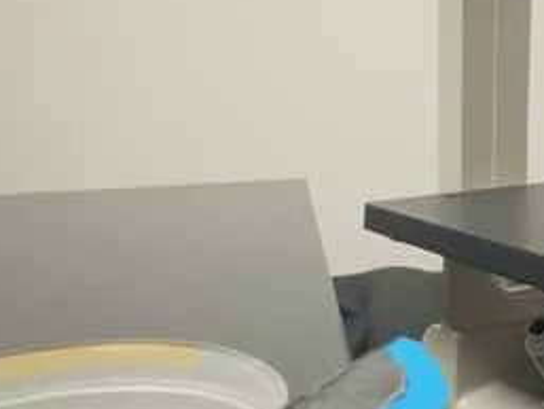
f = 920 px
Can you tell if the point at [263, 94] is more than 850 mm away from the camera? Return JSON.
Answer:
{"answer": true}
please estimate depth for the point at [5, 168]
(Unit: millimeters) Return JSON.
Answer:
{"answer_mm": 1153}
Camera distance of the point at [87, 157], in millimeters? Return JSON.
Answer:
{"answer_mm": 1151}
I'd like the distance from the camera to the point at [9, 104]. (Unit: millimeters) Return JSON.
Answer:
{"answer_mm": 1137}
